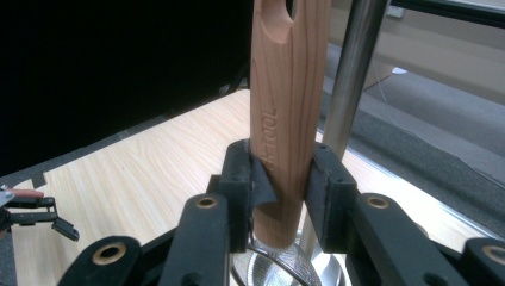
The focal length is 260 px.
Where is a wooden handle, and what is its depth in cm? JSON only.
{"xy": [290, 41], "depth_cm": 6.9}
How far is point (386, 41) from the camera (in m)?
1.60
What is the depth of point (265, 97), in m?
0.08
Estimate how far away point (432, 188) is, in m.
1.34
